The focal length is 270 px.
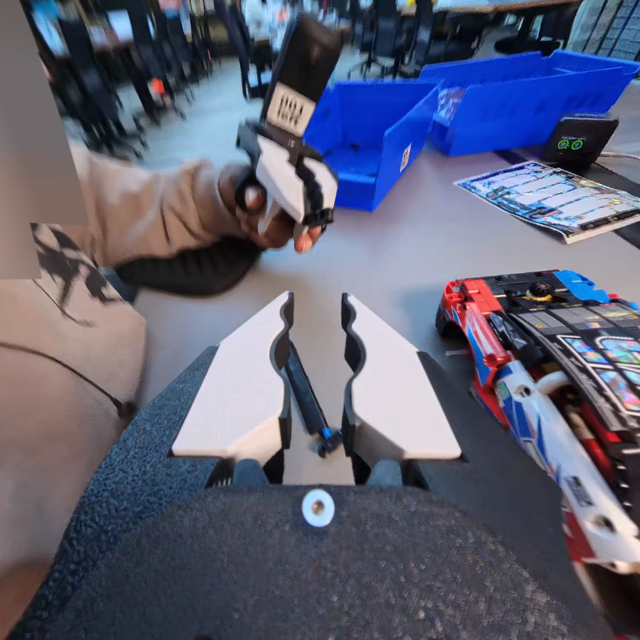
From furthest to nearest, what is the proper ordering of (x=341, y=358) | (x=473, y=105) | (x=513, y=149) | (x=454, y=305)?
(x=513, y=149) → (x=473, y=105) → (x=341, y=358) → (x=454, y=305)

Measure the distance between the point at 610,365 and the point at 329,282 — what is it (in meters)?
0.231

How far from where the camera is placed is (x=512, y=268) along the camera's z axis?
0.968ft

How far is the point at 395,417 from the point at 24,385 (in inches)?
9.23

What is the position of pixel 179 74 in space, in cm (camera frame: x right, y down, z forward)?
(-223.6, -389.2, 426.2)

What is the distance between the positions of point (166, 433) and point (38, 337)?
204 mm

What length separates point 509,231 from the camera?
0.340 metres

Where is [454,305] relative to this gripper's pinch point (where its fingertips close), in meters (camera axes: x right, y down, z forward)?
(0.110, 0.003, 0.066)

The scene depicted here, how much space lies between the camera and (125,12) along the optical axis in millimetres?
3099

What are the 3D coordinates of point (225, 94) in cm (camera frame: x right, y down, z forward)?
(-153.7, -366.1, 435.2)

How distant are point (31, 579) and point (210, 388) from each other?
0.180 meters

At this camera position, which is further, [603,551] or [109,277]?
[109,277]

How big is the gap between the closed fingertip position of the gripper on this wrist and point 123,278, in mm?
309

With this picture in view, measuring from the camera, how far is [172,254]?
1.123 feet

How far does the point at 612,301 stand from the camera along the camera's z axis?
188 mm

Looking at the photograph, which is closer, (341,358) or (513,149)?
(341,358)

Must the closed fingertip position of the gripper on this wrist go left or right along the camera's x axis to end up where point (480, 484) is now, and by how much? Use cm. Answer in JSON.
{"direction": "right", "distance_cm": 3.4}

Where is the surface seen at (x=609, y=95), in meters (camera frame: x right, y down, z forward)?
(0.481, -0.373, 0.446)

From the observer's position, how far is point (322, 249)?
1.161 ft

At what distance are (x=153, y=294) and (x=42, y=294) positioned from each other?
122 mm

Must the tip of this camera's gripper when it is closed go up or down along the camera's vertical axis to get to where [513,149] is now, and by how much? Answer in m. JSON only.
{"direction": "up", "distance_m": 0.302}

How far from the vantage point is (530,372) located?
0.554 ft

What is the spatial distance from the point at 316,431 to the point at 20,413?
0.616 ft

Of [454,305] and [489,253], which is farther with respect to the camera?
[489,253]

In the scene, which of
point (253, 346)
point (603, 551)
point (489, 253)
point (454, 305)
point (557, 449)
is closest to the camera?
point (253, 346)

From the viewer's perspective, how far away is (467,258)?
31.5 cm

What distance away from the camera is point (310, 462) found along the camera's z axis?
7.48 inches
